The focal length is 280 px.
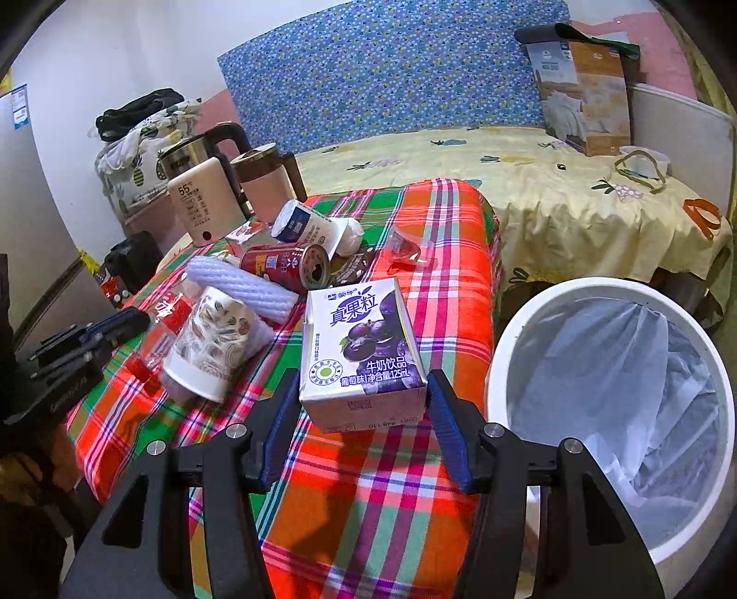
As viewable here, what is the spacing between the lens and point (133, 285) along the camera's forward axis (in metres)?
0.97

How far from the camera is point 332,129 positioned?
129.6cm

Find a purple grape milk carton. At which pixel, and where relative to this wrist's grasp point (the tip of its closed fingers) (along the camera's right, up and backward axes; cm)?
[362,350], offset (0.0, 1.7, 0.8)

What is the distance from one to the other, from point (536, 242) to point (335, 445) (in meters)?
0.57

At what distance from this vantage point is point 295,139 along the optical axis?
53.49 inches

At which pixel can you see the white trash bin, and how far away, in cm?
(502, 350), 17.3 cm

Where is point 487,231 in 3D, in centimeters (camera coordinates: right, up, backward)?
(17.9, 10.5, -36.0)

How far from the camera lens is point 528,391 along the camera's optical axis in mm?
225

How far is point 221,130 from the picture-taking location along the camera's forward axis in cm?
42.0

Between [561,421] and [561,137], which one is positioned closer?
[561,421]

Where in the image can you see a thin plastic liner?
(622,392)

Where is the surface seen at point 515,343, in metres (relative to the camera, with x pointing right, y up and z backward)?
(0.108, -0.026, -0.174)

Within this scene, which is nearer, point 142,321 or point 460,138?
point 142,321

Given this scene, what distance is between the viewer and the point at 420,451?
14.2 centimetres

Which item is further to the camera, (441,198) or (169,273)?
(169,273)

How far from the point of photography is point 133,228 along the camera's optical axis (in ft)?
3.35

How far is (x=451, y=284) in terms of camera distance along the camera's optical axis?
0.786 ft

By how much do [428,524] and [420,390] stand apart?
0.08 metres

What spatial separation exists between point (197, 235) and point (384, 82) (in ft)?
3.98
